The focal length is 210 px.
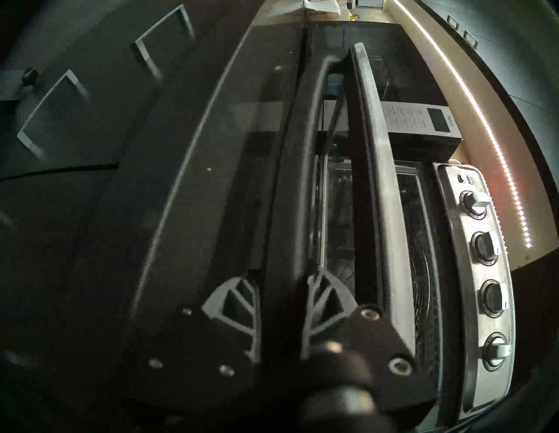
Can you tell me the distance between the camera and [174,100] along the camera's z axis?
109mm

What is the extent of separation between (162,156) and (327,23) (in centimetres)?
74.7

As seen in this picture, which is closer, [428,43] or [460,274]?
[460,274]

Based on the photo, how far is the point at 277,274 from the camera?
0.090 meters

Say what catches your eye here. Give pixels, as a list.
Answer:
- dark bar handle (302, 181)

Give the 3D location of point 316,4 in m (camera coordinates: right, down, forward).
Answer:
(0.136, -0.706, 0.603)

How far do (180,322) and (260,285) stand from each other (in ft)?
0.115

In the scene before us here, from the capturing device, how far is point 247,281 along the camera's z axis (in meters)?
0.092

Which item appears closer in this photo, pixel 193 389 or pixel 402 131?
pixel 193 389

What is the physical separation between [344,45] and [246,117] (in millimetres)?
520

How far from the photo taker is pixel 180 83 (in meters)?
0.117

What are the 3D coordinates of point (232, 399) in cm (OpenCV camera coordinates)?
(-1.1, 4.5, 4.3)

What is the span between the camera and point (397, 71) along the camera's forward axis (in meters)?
0.409

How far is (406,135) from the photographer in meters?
0.331

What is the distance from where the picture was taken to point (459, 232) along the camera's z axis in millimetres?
257

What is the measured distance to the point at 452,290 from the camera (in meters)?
0.234

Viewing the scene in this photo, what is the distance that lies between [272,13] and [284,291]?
0.286 meters

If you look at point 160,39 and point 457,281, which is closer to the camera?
point 160,39
